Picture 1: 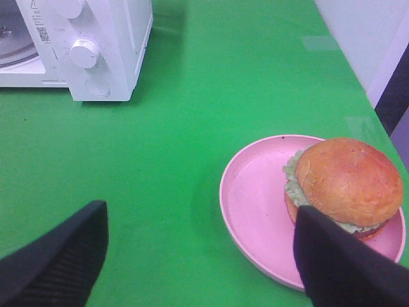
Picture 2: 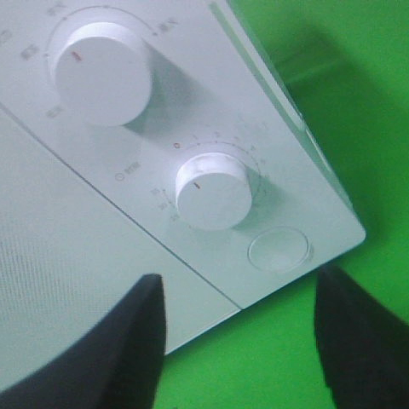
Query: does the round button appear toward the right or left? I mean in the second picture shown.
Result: right
